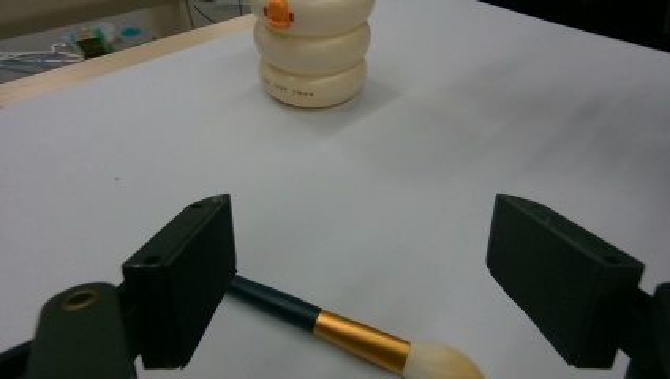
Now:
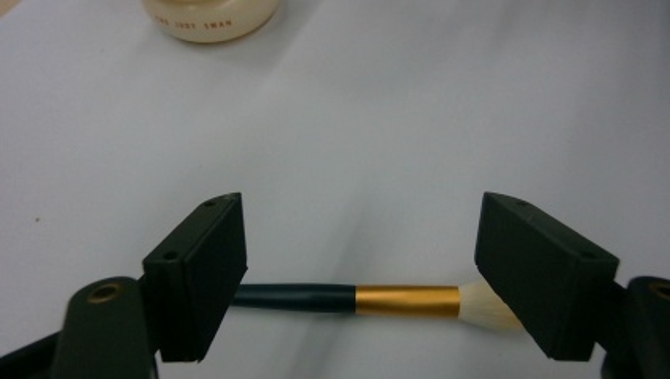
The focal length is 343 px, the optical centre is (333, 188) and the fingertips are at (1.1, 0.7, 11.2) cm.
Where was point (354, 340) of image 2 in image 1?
[310, 359]
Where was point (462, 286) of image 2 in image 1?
[414, 343]
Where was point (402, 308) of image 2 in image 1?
[353, 342]
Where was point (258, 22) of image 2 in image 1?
[336, 101]
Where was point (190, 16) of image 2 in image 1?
[286, 82]
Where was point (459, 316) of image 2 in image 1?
[403, 370]
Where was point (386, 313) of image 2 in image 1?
[338, 342]
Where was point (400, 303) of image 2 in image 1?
[353, 337]
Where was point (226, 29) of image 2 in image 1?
[308, 98]
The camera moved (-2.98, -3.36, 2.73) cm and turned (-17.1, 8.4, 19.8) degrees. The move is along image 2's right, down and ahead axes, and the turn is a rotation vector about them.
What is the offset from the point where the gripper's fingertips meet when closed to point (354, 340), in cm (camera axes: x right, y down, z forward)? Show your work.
Match in image 1: (310, 359)
Lens distortion: small
Corrected for the turn = (310, 359) rotated by (17.1, -8.4, -19.8) degrees = (302, 253)
Parallax in y = 253 − 340 = -87 px
Pixels from centre = 253 − 188 = 65 px
Depth = (focal length × move down − pixels from centre × move ahead) ÷ parallax = (343 × (-3.36) − 65 × 2.73) ÷ (-87) = (-1152.48 − 177.45) ÷ (-87) = -1329.93 ÷ (-87) = 15.3 cm
Right of the camera = (x − centre x) × depth ÷ focal length = (354 − 333) × 15.3 ÷ 343 = 0.9 cm
Down from the camera = (y − centre y) × depth ÷ focal length = (340 − 188) × 15.3 ÷ 343 = 6.8 cm
Offset = (right, down, depth) − fingertips = (0.9, 6.8, 15.3) − (1.1, 0.7, 11.2) = (-0.2, 6.1, 4.1) cm
Between the fingers? no
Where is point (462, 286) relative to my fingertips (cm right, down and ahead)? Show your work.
Match in image 1: (414, 343)
Lens distortion: small
Corrected for the turn = (414, 343) rotated by (17.1, -8.4, -19.8) degrees = (385, 207)
Parallax in y = 207 − 286 = -79 px
Pixels from centre = 207 − 188 = 19 px
Depth = (focal length × move down − pixels from centre × move ahead) ÷ parallax = (343 × (-3.36) − 19 × 2.73) ÷ (-79) = (-1152.48 − 51.87) ÷ (-79) = -1204.35 ÷ (-79) = 15.2 cm
Right of the camera = (x − centre x) × depth ÷ focal length = (462 − 333) × 15.2 ÷ 343 = 5.7 cm
Down from the camera = (y − centre y) × depth ÷ focal length = (286 − 188) × 15.2 ÷ 343 = 4.3 cm
Offset = (right, down, depth) − fingertips = (5.7, 4.3, 15.2) − (1.1, 0.7, 11.2) = (4.6, 3.6, 4.0) cm
Between the fingers? no
